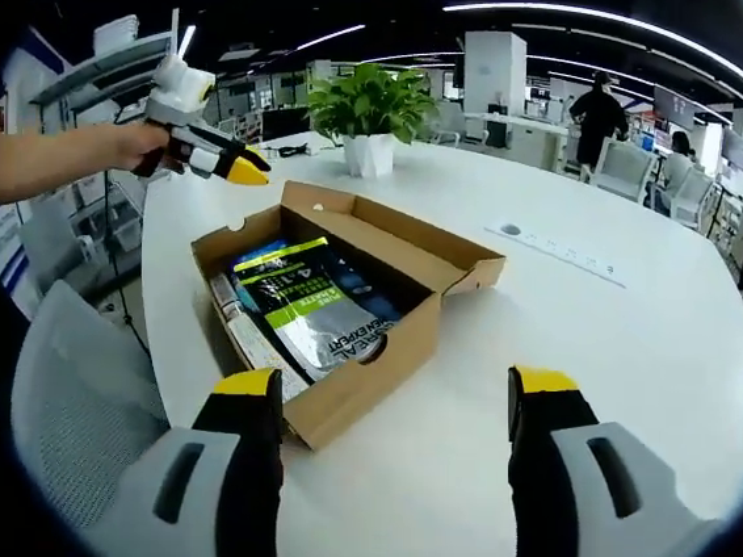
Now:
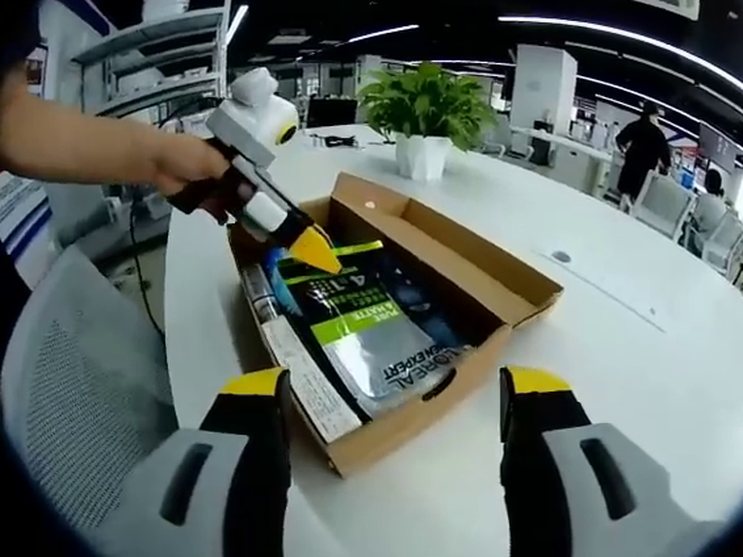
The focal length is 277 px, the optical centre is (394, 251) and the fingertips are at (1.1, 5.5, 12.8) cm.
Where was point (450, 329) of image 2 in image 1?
[392, 305]
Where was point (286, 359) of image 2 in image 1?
[249, 346]
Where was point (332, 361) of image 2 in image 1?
[284, 342]
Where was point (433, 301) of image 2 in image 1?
[375, 283]
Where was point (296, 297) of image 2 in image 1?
[251, 294]
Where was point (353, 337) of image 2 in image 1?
[301, 320]
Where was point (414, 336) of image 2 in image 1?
[355, 314]
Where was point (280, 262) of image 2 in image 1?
[237, 267]
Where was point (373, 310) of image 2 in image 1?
[318, 296]
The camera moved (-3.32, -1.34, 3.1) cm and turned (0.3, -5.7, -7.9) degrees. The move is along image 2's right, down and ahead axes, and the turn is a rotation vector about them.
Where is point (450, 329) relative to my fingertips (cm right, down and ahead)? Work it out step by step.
In image 1: (392, 305)
Lens distortion: too large to triangulate
Depth ≈ 22.8 cm
Right of the camera ≈ 4.8 cm
Down from the camera ≈ 6.7 cm
Offset = (right, down, depth) − fingertips = (4.8, 6.7, 22.8) − (1.1, 5.5, 12.8) = (3.7, 1.2, 10.0) cm
If I closed now, would that point be between the fingertips? no
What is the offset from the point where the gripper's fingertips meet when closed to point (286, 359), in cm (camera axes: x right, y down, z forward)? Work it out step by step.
In image 1: (249, 346)
Lens distortion: large, but it has little effect on this depth
With the camera's turn undone = (249, 346) rotated by (-0.3, 5.7, 7.9) degrees = (271, 325)
Disparity in y = 325 − 359 = -34 px
Pixels from centre = 325 − 251 = 74 px
Depth = (focal length × move down − pixels from centre × move ahead) ÷ disparity = (277 × (-1.34) − 74 × 3.1) ÷ (-34) = (-371.18 − 229.4) ÷ (-34) = -600.58 ÷ (-34) = 17.7 cm
Right of the camera ≈ -7.7 cm
Down from the camera ≈ 7.7 cm
Offset = (right, down, depth) − fingertips = (-7.7, 7.7, 17.7) − (1.1, 5.5, 12.8) = (-8.8, 2.2, 4.9) cm
If I closed now, would that point be between the fingertips? no
